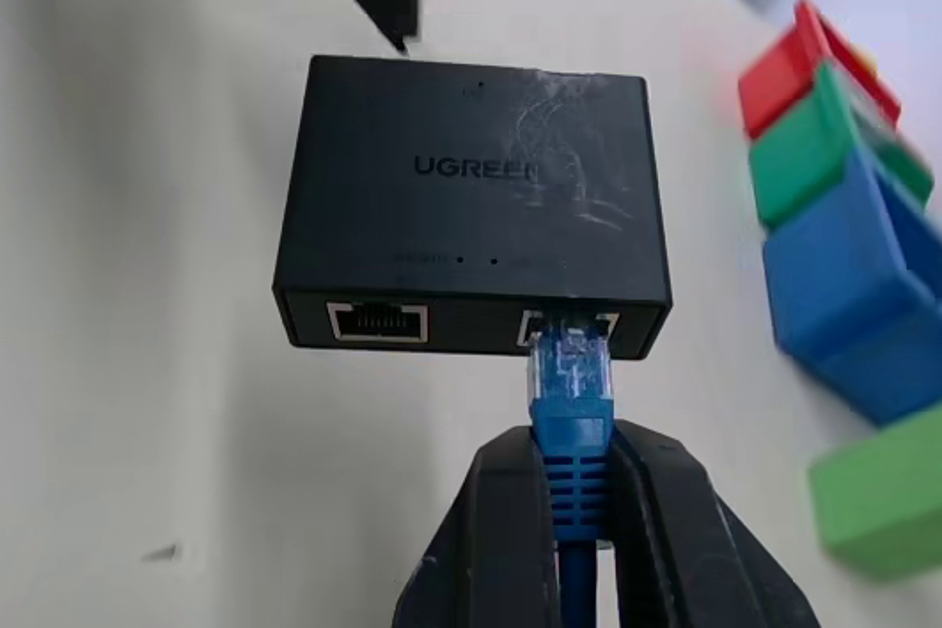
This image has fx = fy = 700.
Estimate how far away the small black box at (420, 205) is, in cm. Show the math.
Real size ≈ 5.8 cm
Endpoints: (287, 200), (660, 214)
Size in the image = √((660 − 287)² + (214 − 200)²) = 373 px
Distance from the camera = focal length × real size ÷ size in the image = 700 × 5.8 ÷ 373 = 10.9 cm
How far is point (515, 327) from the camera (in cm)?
10.7
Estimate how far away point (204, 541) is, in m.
0.158
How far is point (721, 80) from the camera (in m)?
0.585
